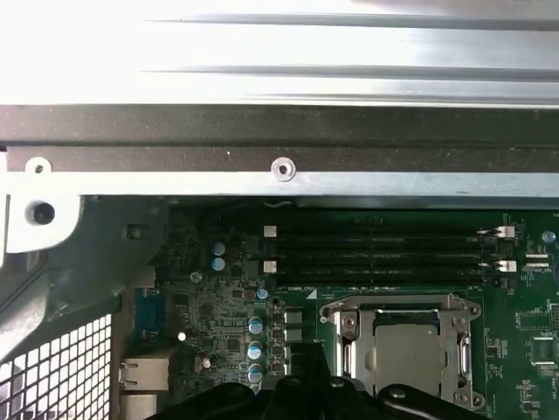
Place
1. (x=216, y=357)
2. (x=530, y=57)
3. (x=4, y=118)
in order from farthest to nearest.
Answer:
1. (x=530, y=57)
2. (x=216, y=357)
3. (x=4, y=118)

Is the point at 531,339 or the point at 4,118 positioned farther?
the point at 531,339

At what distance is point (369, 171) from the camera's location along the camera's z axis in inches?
2.82

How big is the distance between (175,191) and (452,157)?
0.191 ft

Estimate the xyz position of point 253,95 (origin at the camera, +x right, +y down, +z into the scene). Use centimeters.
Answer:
(-1.9, -8.5, 24.8)

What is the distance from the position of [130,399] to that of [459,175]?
0.633 feet

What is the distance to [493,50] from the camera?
0.832 feet

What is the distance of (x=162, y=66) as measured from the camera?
9.71 inches

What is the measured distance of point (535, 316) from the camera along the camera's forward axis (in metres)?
0.22

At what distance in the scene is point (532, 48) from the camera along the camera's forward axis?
25.5 centimetres

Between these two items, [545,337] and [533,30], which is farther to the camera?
[533,30]

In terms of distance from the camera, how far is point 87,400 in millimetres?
154

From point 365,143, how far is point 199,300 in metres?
0.17

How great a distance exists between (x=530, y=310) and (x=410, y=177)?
0.696 feet

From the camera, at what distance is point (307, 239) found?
21.7 centimetres

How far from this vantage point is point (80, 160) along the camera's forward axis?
0.07 meters

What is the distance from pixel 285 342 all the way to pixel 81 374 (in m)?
0.11

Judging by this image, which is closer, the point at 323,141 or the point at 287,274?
the point at 323,141

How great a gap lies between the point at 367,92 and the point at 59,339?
234 mm

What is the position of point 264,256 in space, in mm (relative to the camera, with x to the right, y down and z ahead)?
(-10, 26, 216)

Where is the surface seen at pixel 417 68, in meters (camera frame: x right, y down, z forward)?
(0.101, -0.107, 0.252)

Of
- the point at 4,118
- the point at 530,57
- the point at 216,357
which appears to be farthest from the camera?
the point at 530,57

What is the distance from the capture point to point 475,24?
0.26 m
